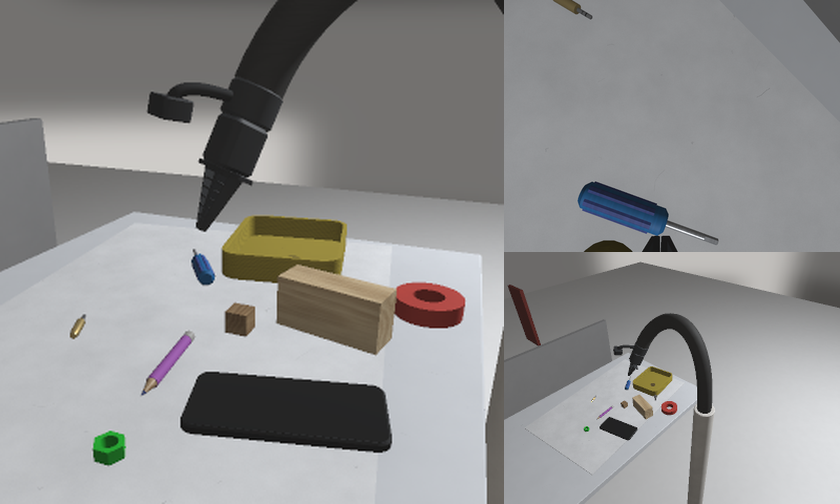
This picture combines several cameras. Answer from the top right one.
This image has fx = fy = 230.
Measured from the camera, point (810, 137) is 0.19 m away.
The distance between the lens and point (526, 228) is 0.16 m.
Between the plug seen at (570, 5) and the screwdriver seen at (631, 211), the greater distance from the camera belongs to the plug.
The distance from the camera to point (668, 193) is 0.17 m.
The picture puts point (836, 144) at a depth of 0.19 m.
From the camera's viewpoint, the closer of point (717, 49) and point (568, 176) is point (568, 176).
The range from the camera to point (769, 202) is 0.18 m.
